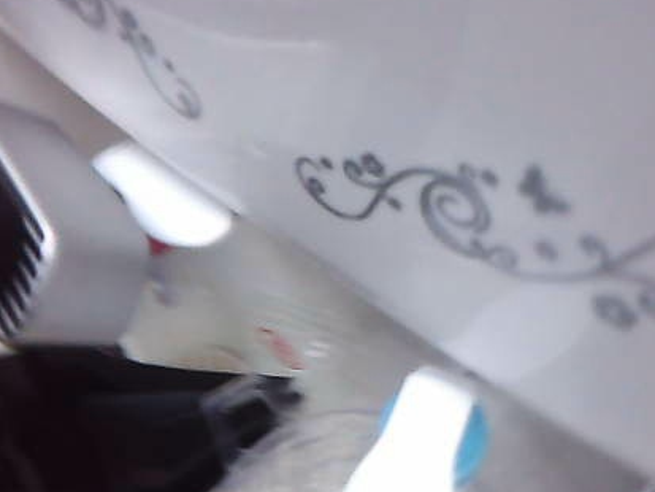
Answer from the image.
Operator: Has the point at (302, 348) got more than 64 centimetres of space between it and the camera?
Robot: No.
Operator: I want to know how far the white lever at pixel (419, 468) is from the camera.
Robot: Approximately 13.4 centimetres.
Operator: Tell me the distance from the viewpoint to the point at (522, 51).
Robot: Approximately 7.9 centimetres.
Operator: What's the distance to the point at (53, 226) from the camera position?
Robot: Approximately 13.5 centimetres.
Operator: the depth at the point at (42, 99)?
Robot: Approximately 23.0 centimetres.
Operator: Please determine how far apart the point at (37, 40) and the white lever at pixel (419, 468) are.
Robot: Approximately 13.2 centimetres.
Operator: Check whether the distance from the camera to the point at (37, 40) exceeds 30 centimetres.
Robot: No.
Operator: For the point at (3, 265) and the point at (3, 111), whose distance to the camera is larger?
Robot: The point at (3, 111).
